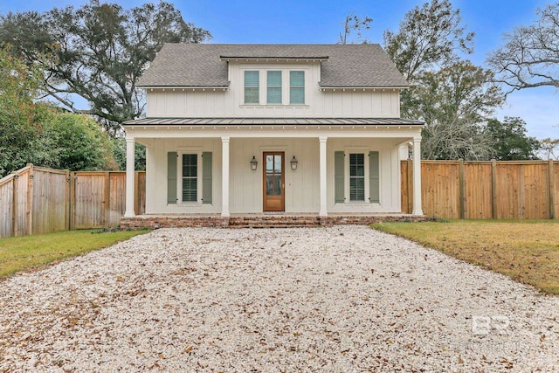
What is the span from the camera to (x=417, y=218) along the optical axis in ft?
33.3

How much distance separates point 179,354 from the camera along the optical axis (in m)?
2.80

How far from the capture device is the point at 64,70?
73.3ft

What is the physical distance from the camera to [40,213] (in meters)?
9.38

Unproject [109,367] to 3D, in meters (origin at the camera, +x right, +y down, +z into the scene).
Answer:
(-1.36, 1.45, 2.63)

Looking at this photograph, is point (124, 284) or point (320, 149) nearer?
point (124, 284)

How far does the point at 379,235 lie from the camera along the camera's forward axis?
8.08 metres

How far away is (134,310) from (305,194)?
8293 millimetres

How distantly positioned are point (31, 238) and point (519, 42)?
23.8 m

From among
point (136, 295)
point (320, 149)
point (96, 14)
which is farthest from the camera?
point (96, 14)

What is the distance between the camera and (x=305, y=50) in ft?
45.3

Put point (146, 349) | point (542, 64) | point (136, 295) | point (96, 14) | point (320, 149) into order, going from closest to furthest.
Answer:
point (146, 349) → point (136, 295) → point (320, 149) → point (542, 64) → point (96, 14)

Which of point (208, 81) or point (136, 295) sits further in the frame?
point (208, 81)

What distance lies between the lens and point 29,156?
32.6 feet

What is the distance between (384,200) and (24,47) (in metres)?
24.3

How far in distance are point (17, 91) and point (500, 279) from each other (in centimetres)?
1341

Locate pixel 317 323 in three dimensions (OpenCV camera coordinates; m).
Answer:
(0.38, 1.39, 3.32)

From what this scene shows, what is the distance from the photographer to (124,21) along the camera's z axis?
23734 millimetres

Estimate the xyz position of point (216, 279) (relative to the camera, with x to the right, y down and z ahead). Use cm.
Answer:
(-91, 135, 474)

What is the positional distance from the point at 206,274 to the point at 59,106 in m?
22.1

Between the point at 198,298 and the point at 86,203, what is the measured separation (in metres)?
8.82

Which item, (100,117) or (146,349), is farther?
(100,117)

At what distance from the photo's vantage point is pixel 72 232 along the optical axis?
381 inches
